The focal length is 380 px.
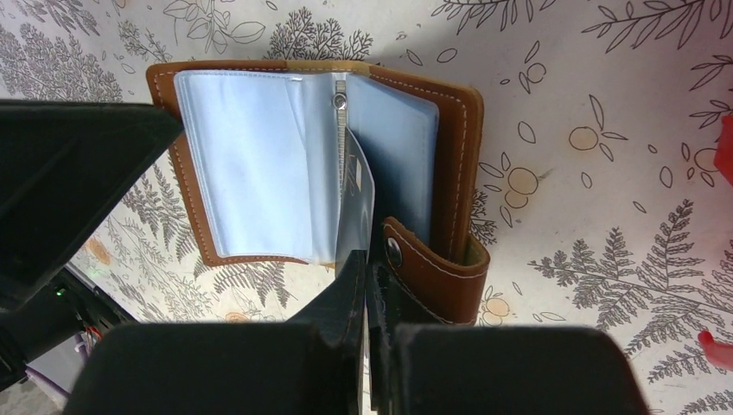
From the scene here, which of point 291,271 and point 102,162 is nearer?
point 102,162

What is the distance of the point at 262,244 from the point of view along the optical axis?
0.189m

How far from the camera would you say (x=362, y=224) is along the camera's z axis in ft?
0.456

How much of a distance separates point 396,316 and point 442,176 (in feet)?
0.137

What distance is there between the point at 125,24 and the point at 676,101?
0.248 m

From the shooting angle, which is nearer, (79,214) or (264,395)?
(264,395)

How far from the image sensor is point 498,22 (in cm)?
11.9

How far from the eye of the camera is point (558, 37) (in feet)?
0.371

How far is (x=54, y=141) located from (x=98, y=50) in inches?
4.92

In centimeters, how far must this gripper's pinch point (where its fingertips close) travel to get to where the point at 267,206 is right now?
5.9

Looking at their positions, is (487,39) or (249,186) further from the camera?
(249,186)

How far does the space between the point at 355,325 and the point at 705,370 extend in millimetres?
142

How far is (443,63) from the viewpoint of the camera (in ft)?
0.433

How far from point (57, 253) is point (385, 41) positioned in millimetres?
143

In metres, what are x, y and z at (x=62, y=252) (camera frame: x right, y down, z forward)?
(-0.112, 0.015, 0.135)

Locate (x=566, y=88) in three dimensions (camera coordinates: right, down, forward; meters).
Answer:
(0.062, -0.039, 0.118)

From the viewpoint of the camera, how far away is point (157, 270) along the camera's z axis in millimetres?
301

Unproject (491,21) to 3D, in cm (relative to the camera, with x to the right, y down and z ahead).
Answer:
(3.9, -6.1, 12.0)

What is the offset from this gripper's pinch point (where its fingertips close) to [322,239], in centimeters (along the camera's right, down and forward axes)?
(-2.2, -0.5, 3.5)

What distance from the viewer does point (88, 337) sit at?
43.2cm

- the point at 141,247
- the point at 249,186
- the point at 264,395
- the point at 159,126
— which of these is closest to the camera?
the point at 264,395

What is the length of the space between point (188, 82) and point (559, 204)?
0.149 meters

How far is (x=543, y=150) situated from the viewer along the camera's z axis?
129 mm

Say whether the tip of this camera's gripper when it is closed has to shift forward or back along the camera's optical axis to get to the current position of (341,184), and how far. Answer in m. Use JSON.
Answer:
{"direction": "forward", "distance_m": 0.020}

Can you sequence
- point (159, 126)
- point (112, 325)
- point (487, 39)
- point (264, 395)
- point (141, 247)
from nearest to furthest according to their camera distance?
point (264, 395) → point (487, 39) → point (159, 126) → point (141, 247) → point (112, 325)

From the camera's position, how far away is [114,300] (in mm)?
374

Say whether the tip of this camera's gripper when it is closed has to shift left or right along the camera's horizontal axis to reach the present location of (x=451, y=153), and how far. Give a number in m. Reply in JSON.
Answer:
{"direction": "right", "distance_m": 0.022}
